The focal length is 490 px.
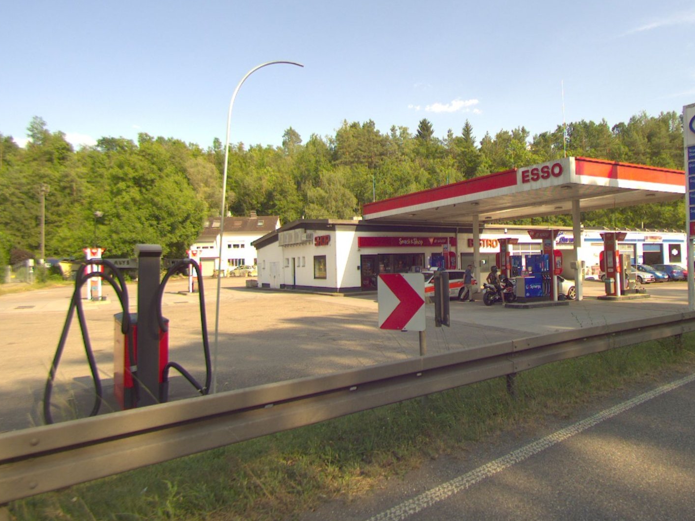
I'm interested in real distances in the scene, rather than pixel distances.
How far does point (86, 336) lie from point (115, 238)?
185ft

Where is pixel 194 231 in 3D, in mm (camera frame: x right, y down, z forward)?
(-21547, -3962, 70902)

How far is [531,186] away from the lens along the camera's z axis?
59.6ft

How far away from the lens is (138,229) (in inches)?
2286

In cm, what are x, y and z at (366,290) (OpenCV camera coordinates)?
(117, 174, 2990)

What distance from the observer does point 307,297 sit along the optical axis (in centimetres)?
2757

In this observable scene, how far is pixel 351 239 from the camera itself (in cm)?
2956

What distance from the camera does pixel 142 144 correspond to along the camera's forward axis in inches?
2479

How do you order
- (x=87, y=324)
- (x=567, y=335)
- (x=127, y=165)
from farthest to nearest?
(x=127, y=165) > (x=567, y=335) > (x=87, y=324)

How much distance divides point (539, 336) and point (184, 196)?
202ft

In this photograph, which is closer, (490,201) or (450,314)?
(450,314)

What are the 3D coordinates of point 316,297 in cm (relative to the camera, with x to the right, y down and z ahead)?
(-166, 197, 2747)

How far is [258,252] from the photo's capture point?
1683 inches

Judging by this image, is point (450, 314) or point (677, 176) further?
point (677, 176)

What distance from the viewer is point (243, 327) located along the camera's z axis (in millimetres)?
15449

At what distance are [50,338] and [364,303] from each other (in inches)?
485

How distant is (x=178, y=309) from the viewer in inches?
910

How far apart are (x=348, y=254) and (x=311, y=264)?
13.5ft

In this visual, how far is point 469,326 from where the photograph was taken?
1428 centimetres

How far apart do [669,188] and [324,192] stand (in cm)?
6263

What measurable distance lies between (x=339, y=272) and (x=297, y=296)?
2807 mm

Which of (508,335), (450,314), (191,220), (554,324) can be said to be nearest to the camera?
(508,335)
